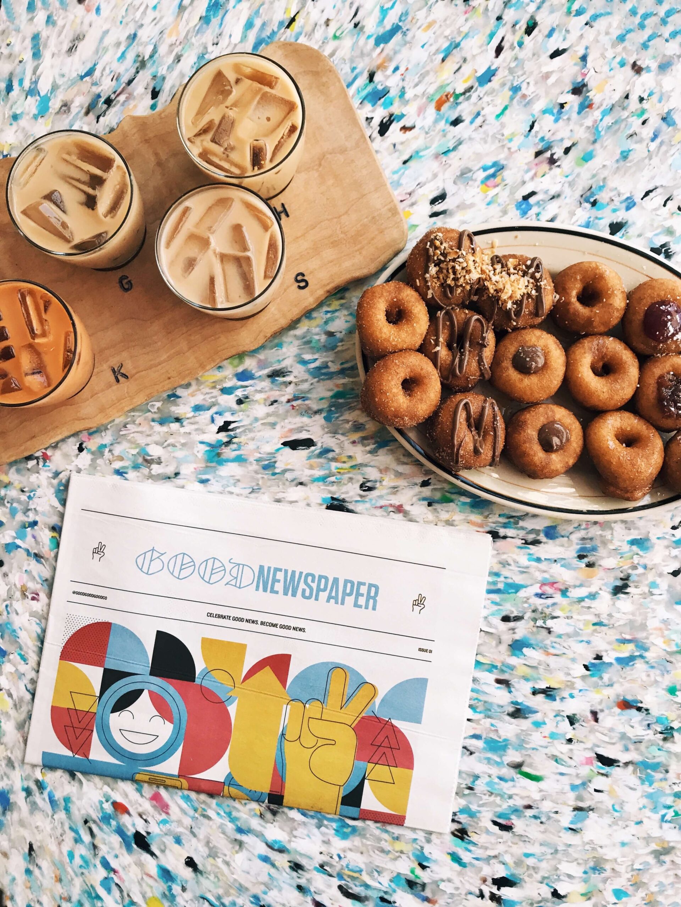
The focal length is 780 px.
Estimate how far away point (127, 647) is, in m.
0.548
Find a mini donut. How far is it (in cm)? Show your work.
Location: (625, 454)
Endpoints: (609, 413), (641, 497)
Size in pixels = √((641 − 609)² + (497 − 413)²) = 90 px
True size ≈ 5.8 cm
Distance = focal length × true size ÷ size in pixels = 780 × 5.8 ÷ 90 = 50.3 cm
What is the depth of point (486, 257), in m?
0.497
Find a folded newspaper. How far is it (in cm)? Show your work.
Location: (261, 649)
Endpoints: (51, 617), (469, 686)
Size in pixels = √((469 − 51)² + (686 − 617)²) = 424 px
True size ≈ 29.6 cm
Distance = focal length × true size ÷ size in pixels = 780 × 29.6 ÷ 424 = 54.5 cm
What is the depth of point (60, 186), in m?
0.492
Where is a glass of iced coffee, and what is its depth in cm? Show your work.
Location: (244, 122)
Endpoints: (211, 61), (279, 191)
Size in pixels = √((279 − 211)² + (191 − 61)²) = 147 px
True size ≈ 9.2 cm
Distance = focal length × true size ÷ size in pixels = 780 × 9.2 ÷ 147 = 48.8 cm
